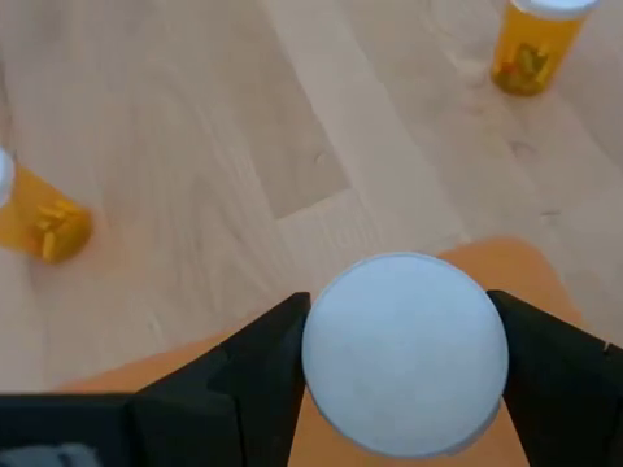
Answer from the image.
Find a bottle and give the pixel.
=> (406, 353)
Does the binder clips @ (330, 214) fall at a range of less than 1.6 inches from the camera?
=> no binder clips in this image
